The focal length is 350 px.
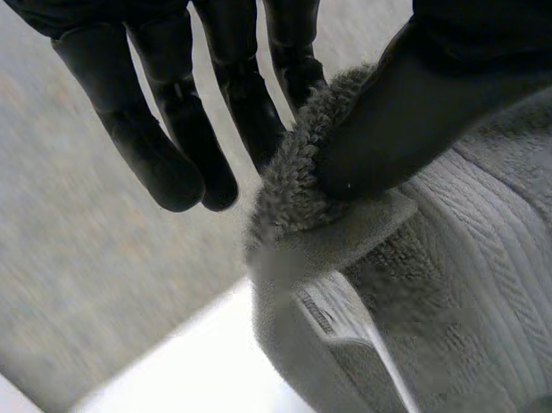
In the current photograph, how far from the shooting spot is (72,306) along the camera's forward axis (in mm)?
546

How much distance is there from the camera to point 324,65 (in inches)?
24.18

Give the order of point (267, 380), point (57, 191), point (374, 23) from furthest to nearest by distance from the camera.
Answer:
point (374, 23)
point (57, 191)
point (267, 380)

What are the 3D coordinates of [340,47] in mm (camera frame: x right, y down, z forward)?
(114, -281, 620)

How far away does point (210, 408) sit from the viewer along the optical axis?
374 mm

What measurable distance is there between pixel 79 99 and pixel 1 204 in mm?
191

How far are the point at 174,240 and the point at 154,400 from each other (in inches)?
9.24

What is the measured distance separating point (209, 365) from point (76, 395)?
0.934 feet

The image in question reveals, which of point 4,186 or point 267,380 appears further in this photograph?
point 4,186

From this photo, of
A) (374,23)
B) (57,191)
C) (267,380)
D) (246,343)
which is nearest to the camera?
(267,380)

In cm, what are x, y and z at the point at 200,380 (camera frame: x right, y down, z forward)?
(-9.4, 21.7, 42.9)

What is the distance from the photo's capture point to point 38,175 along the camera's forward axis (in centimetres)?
51.3

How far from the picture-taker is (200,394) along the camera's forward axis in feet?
1.329

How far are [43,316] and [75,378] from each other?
4.60 inches

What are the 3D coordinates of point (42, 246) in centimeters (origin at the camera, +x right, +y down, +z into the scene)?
(-35.4, 6.2, 52.5)

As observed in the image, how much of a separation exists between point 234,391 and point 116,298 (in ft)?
0.948

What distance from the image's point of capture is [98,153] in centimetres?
53.1

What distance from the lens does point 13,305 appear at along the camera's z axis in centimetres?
52.4

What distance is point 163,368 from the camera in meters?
0.505

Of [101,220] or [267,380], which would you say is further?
[101,220]

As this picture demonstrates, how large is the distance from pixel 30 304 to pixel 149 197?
242 mm

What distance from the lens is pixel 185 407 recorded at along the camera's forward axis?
0.399 meters

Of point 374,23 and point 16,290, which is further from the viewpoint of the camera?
point 374,23
